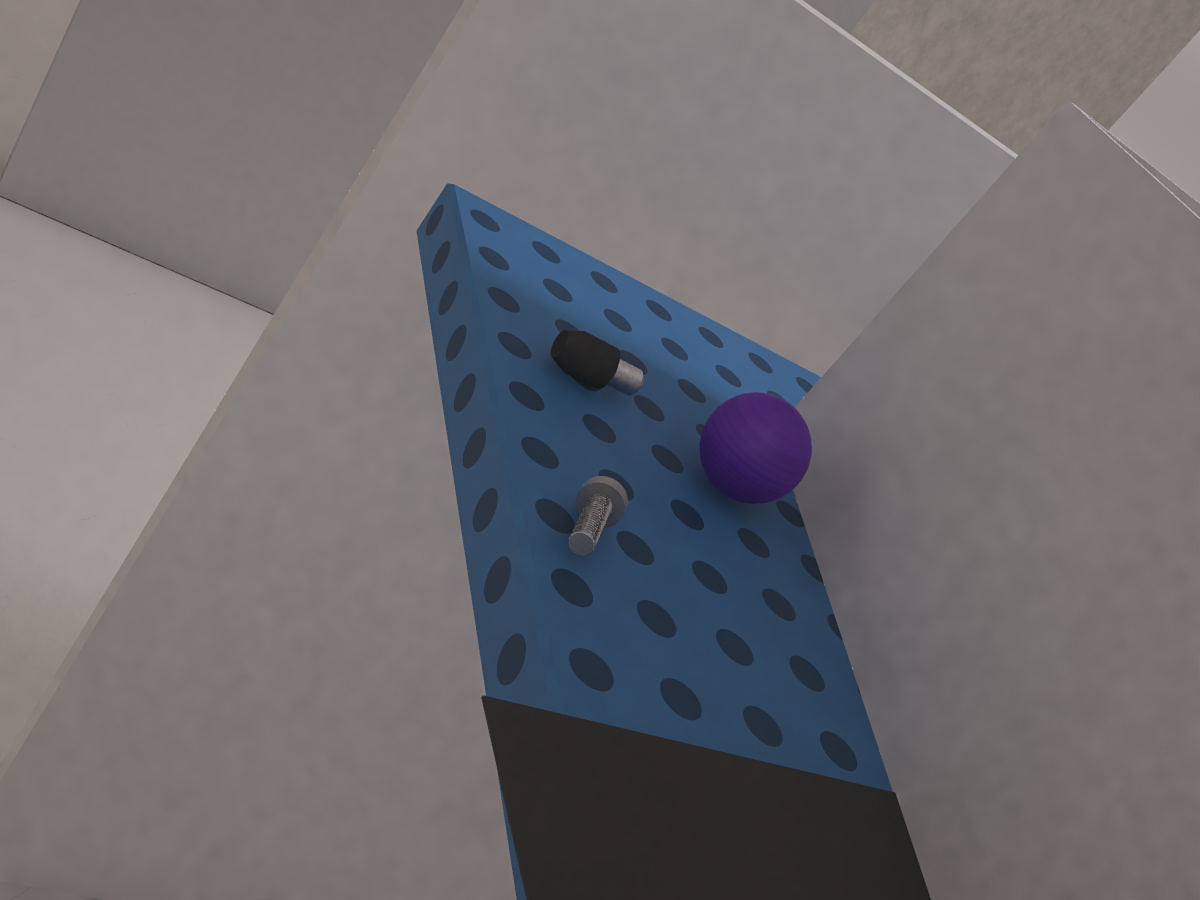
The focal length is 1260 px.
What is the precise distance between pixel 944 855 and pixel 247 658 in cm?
52.2

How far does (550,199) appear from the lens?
23.96 inches

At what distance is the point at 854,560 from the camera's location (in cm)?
44.1

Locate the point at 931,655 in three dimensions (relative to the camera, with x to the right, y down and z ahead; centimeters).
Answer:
(10.1, 6.3, 38.5)

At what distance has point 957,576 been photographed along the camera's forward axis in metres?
0.39

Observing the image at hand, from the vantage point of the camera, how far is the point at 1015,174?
46.3cm

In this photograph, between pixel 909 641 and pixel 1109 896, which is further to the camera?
pixel 909 641

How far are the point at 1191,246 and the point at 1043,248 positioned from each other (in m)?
0.06

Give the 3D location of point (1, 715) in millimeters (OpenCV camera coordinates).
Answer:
(-450, 200, 948)

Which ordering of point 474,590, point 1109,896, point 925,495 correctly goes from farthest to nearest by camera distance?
point 925,495, point 474,590, point 1109,896

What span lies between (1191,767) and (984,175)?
16.44 inches

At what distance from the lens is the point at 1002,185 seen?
0.47 m

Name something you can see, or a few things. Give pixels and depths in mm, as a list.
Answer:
- bolt [596,512]: 367 mm

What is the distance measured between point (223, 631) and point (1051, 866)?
549mm

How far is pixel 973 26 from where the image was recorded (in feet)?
14.30

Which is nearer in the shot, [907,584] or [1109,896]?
[1109,896]

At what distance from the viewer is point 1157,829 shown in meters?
0.29

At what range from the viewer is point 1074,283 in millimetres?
407
